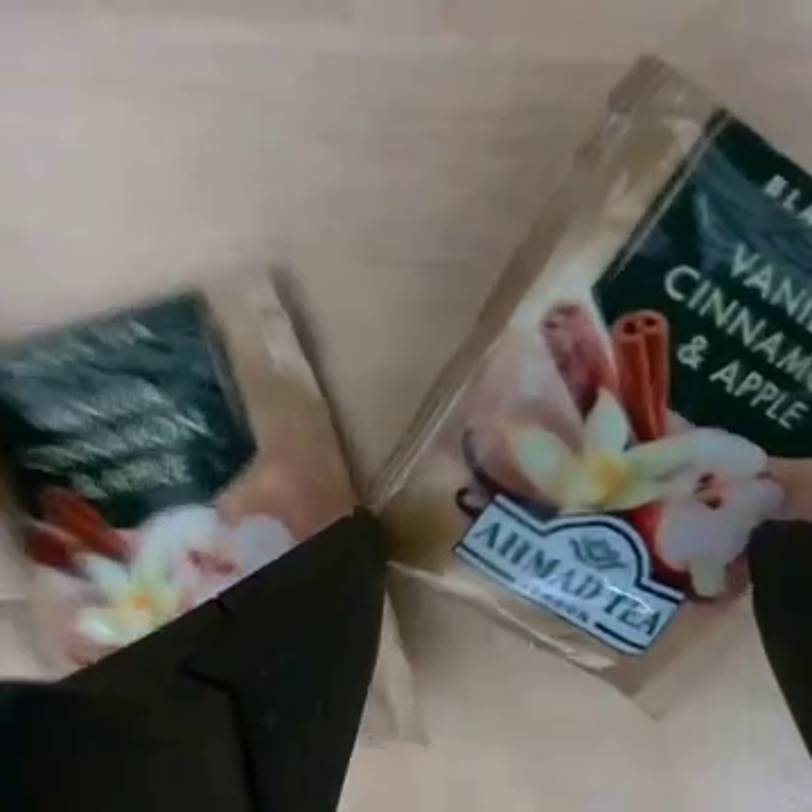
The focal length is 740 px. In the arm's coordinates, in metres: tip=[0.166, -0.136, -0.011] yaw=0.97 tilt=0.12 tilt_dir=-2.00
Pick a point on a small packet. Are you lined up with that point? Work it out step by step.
Small packet: pixel (722, 364)
Going straight down, the gripper lands at: (569, 534)
Offset right in the image ≈ 0.018 m
Offset up in the image ≈ 0.029 m
Image right, in the arm's axes = (cos(yaw), sin(yaw)) = (cos(0.97), sin(0.97)) = (0.565, 0.825)
Image up, in the arm's axes = (-sin(yaw), cos(yaw)) = (-0.825, 0.565)
Move = offset right × image right + offset up × image up = 0.018 × (0.565, 0.825) + 0.029 × (-0.825, 0.565) = (-0.014, 0.031) m
Goal = tip + move = (0.166, -0.136) + (-0.014, 0.031) = (0.152, -0.105) m
Length of the move = √((-0.014)² + 0.031²) = 0.034 m
Lined up (within 0.02 m)? 0.034 ≥ 0.02, so no
